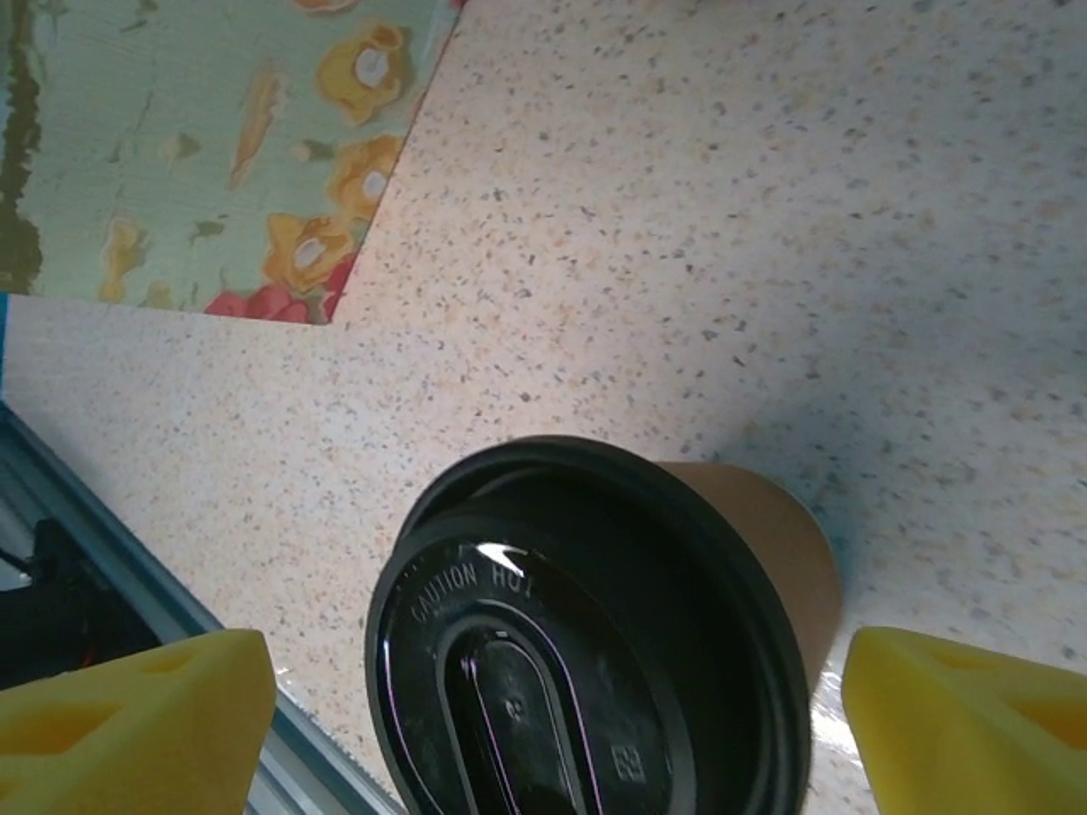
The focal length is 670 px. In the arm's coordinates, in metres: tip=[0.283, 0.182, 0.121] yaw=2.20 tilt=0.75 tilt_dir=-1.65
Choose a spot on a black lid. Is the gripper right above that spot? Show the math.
Black lid: at (583, 649)
Going straight down, the gripper lands at: (583, 646)
Offset right in the image ~ 0.001 m
Offset up in the image ~ -0.001 m
Image right, in the arm's axes = (cos(yaw), sin(yaw)) = (cos(2.20), sin(2.20)) = (-0.589, 0.808)
Image up, in the arm's axes = (-sin(yaw), cos(yaw)) = (-0.808, -0.589)
Move = offset right * image right + offset up * image up = 0.001 * (-0.589, 0.808) + (-0.001) * (-0.808, -0.589) = (0.000, 0.001) m
Target = tip + move = (0.283, 0.182) + (0.000, 0.001) = (0.283, 0.183) m
Length of the move = sqrt(0.000**2 + 0.001**2) = 0.001 m
Lined up (within 0.02 m)? 0.001 < 0.02, so yes
